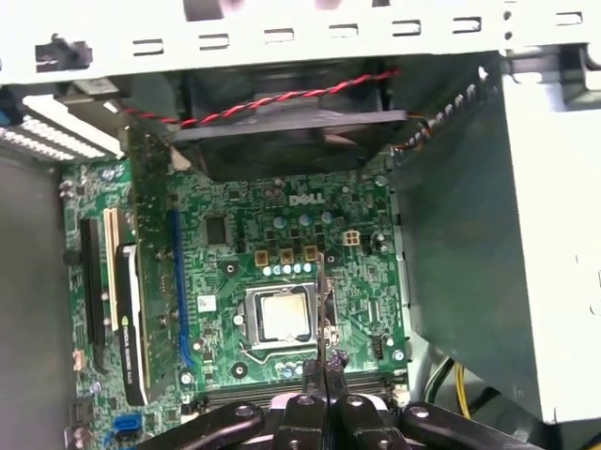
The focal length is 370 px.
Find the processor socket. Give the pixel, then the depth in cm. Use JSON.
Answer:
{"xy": [281, 319], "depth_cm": 27.0}

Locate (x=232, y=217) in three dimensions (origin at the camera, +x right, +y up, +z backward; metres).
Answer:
(-0.051, 0.008, -0.278)

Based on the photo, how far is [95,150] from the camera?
249mm

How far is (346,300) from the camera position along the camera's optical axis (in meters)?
0.278

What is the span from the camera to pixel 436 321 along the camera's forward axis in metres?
0.237

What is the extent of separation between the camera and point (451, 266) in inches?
8.14

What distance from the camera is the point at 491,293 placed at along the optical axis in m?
0.166

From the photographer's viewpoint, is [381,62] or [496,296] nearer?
[381,62]

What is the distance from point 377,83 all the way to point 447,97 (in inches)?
2.52

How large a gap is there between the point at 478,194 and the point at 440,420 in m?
0.106

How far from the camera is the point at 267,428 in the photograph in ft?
0.342

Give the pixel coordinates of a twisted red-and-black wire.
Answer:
(281, 98)

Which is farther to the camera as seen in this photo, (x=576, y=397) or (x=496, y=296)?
(x=496, y=296)

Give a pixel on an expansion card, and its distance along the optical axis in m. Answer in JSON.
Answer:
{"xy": [141, 282], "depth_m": 0.204}

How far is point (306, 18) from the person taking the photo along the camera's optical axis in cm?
12.5

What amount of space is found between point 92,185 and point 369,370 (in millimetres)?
248

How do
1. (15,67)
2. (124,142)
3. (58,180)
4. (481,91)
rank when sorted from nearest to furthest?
(15,67)
(481,91)
(124,142)
(58,180)

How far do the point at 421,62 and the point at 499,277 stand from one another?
0.097 metres

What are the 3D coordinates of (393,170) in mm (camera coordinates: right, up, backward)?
(73, 46, -292)

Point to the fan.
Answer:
(290, 130)

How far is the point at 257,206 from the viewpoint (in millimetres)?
279
